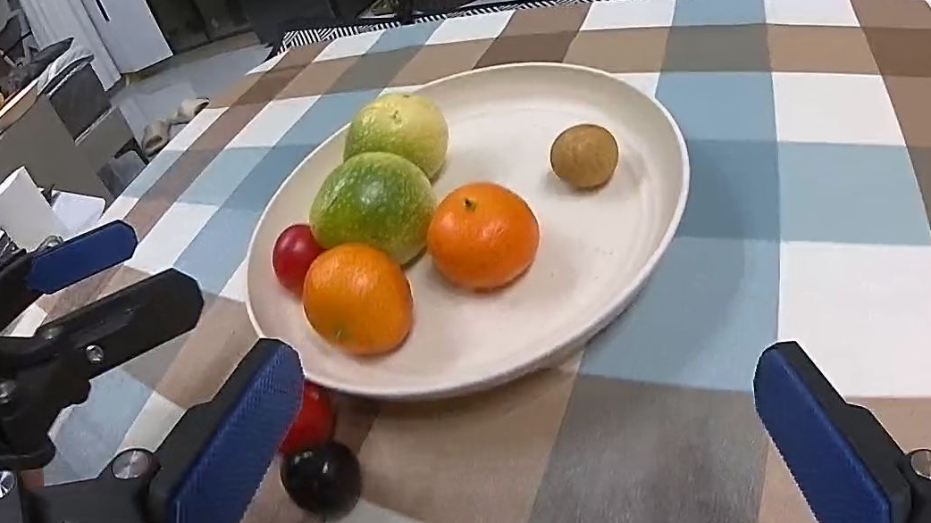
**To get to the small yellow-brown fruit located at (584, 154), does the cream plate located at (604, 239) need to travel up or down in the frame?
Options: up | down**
up

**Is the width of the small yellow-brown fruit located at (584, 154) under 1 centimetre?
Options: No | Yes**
No

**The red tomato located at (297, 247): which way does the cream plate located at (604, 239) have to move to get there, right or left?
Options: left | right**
left

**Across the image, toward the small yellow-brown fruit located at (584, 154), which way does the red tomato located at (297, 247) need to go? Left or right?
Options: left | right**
right

